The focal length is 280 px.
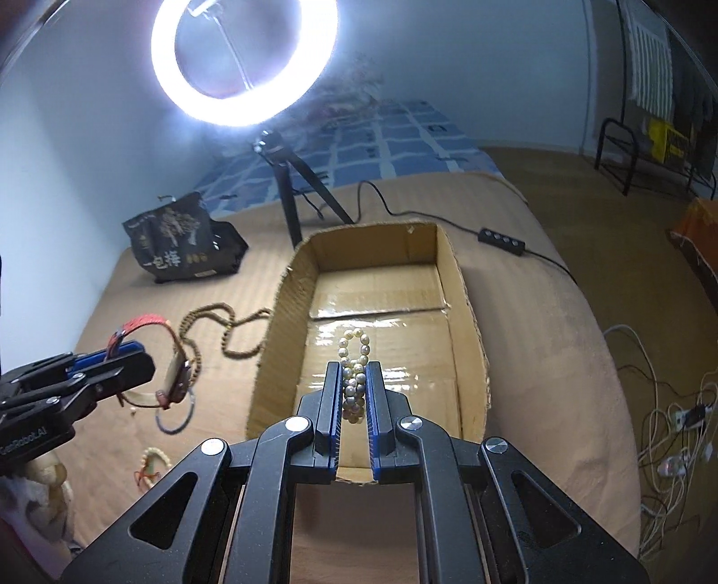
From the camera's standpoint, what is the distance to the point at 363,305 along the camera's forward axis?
31.4cm

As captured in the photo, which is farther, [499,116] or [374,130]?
[499,116]

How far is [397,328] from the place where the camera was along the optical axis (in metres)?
0.287

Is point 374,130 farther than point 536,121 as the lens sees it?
No

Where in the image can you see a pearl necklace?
(352, 358)

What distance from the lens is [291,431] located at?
0.246 feet

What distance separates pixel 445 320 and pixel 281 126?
1.037m

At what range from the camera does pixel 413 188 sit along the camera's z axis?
0.483 metres

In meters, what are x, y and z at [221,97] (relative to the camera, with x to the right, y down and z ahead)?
(-0.167, -0.253, 0.249)

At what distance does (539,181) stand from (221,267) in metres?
1.397

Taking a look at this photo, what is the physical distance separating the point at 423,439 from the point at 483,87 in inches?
68.31

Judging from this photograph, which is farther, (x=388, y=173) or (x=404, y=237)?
(x=388, y=173)

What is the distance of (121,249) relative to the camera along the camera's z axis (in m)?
0.583

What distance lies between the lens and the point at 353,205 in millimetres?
480

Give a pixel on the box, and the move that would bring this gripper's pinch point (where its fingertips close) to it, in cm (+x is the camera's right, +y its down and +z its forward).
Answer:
(467,315), offset (9.5, -2.3, 8.9)

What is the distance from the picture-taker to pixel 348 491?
7.60 inches

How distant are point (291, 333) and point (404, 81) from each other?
1.499m

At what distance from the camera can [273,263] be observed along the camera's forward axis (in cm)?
41.5

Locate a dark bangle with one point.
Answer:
(179, 415)

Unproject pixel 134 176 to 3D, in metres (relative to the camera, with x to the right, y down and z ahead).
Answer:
(-0.690, -0.383, 0.601)
